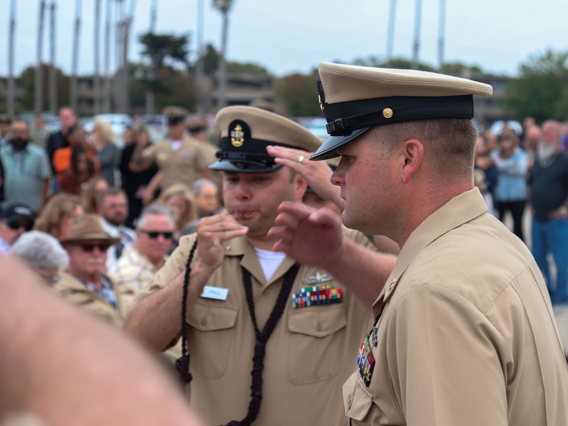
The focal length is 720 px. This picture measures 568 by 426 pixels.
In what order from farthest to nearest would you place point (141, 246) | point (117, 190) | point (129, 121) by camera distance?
point (129, 121) > point (117, 190) > point (141, 246)

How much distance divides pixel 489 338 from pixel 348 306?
4.10ft

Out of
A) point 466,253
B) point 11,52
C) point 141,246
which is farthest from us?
point 11,52

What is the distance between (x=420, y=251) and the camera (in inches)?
73.0

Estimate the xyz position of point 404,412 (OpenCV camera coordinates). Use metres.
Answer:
(0.28, 0.47, 1.70)

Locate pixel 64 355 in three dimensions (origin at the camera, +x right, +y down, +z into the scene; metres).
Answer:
(-0.17, 0.11, 0.57)

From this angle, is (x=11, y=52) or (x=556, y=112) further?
(x=556, y=112)

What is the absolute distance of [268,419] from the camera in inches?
104

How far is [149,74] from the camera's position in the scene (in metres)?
64.4

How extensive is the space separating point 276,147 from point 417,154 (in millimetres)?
957

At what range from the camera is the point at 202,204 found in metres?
7.94

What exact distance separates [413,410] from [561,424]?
404 mm

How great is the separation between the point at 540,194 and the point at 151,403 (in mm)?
8552

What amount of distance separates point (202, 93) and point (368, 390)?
50.8m

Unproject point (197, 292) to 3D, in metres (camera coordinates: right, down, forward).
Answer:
(-0.32, 0.29, 2.68)

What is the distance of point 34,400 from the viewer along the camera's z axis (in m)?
0.56

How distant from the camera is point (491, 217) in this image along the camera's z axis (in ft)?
6.60

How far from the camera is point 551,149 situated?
8.73 m

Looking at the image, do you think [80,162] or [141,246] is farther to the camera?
[80,162]

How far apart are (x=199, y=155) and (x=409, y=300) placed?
27.5 ft

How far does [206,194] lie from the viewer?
314 inches

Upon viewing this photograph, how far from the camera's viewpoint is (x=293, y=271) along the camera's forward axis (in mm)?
2879

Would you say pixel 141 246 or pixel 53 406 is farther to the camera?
pixel 141 246
